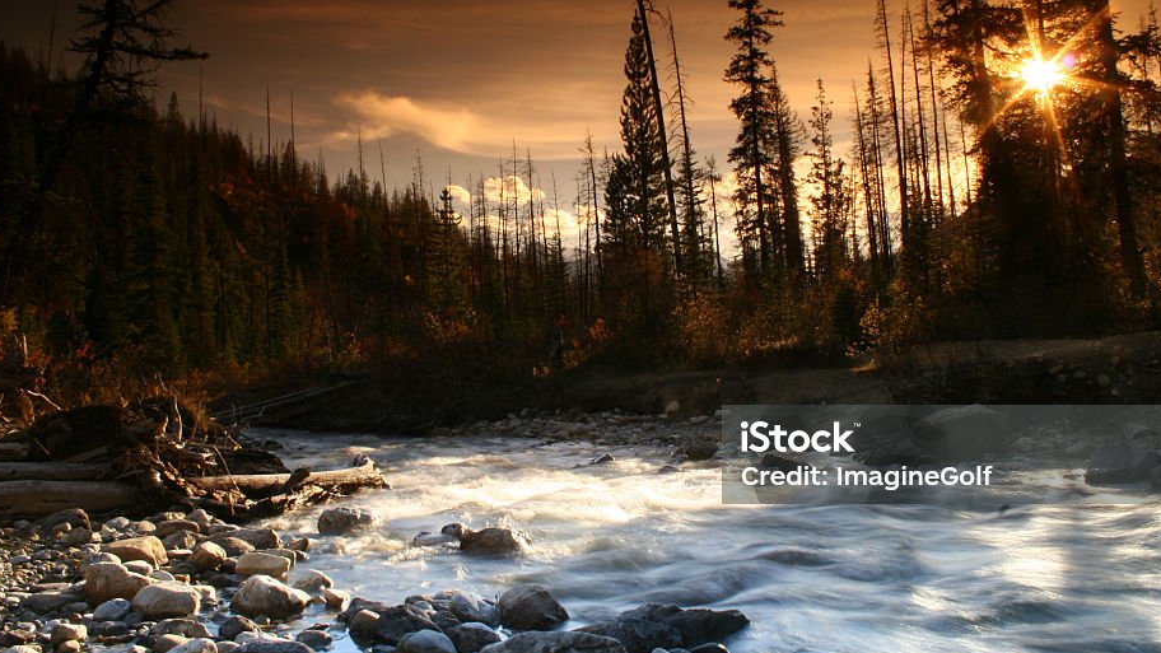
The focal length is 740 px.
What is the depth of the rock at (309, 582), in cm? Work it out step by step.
Edges: (295, 572), (331, 587)
Physical size ~ 27.3 cm
Apparent size = sqrt((331 - 295)**2 + (587 - 572)**2) = 39 px
Depth = focal length * physical size / apparent size = 740 * 27.3 / 39 = 518.0 cm
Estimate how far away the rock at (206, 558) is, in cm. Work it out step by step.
Edges: (189, 558), (227, 558)
Physical size ~ 29.1 cm
Apparent size = 227 - 189 = 38 px
Depth = focal length * physical size / apparent size = 740 * 29.1 / 38 = 566.7 cm
